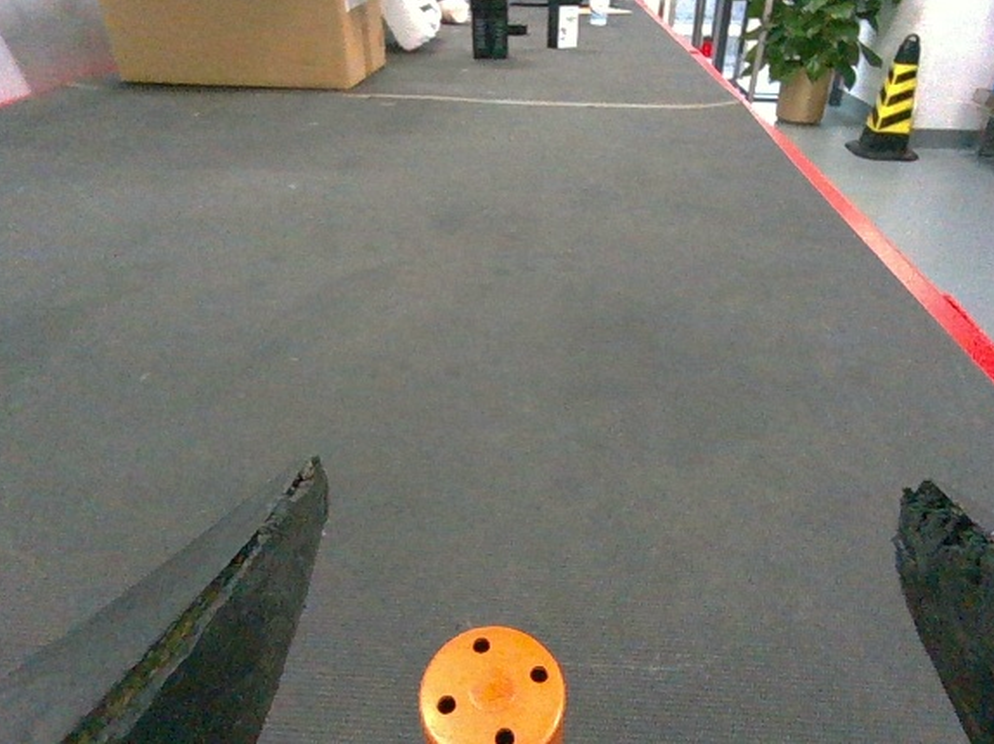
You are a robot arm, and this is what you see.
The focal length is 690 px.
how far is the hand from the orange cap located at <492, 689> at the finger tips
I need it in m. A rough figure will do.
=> 0.15
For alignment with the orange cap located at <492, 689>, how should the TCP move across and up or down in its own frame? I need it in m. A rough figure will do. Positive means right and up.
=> -0.02, -0.13
